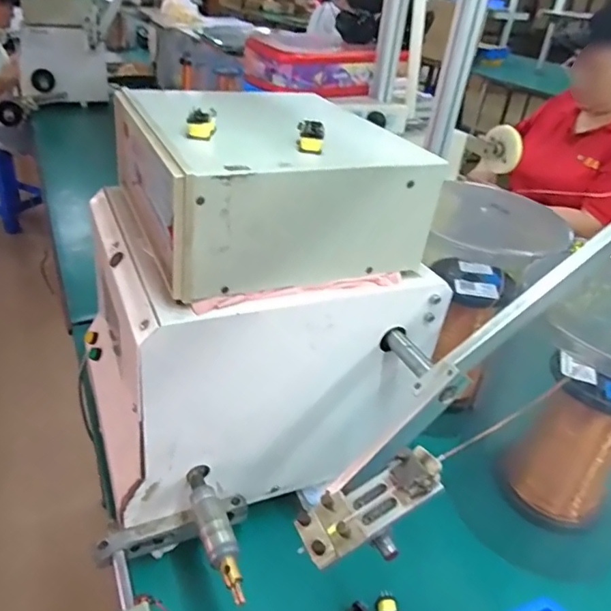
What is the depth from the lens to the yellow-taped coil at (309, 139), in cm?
45.9
